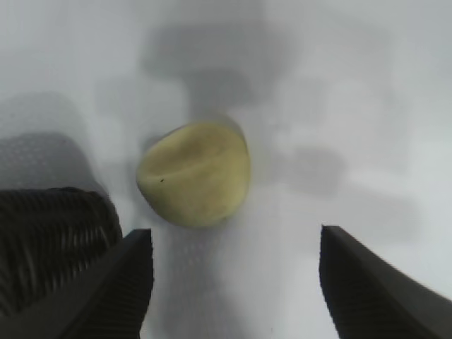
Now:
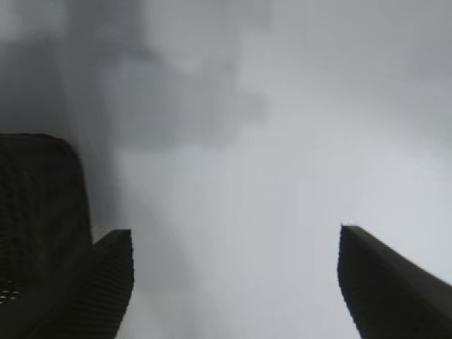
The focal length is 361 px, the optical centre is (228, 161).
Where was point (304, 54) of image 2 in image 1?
[390, 47]
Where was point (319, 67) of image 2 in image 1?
[416, 61]
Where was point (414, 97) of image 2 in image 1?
out of view
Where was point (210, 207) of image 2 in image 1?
[274, 277]
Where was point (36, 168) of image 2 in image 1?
[30, 227]
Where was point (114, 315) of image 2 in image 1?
on the gripper
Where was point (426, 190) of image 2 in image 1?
out of view
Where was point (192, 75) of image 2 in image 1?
[236, 99]
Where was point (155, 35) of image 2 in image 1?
[191, 59]
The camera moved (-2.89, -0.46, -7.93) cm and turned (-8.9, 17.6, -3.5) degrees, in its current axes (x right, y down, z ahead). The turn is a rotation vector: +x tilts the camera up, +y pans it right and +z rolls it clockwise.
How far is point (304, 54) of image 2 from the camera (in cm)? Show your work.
Match in image 1: (390, 47)
Lens distortion: small
With the camera's turn undone = (390, 47) rotated by (8.9, -17.6, 3.5) degrees = (283, 1)
Shift in y = 1 - 54 = -53 px
Pixels from centre = 1 - 161 = -160 px
Depth = (focal length * move down - pixels from centre * move ahead) / shift = (361 * (-0.46) - (-160) * (-7.93)) / (-53) = (-166.06 - 1268.8) / (-53) = -1434.86 / (-53) = 27.1 cm
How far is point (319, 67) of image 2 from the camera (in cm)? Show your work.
Match in image 1: (416, 61)
Lens distortion: small
With the camera's turn undone = (416, 61) rotated by (8.9, -17.6, 3.5) degrees = (304, 20)
Shift in y = 20 - 67 = -47 px
Pixels from centre = 20 - 161 = -141 px
Depth = (focal length * move down - pixels from centre * move ahead) / shift = (361 * (-0.46) - (-141) * (-7.93)) / (-47) = (-166.06 - 1118.13) / (-47) = -1284.19 / (-47) = 27.3 cm
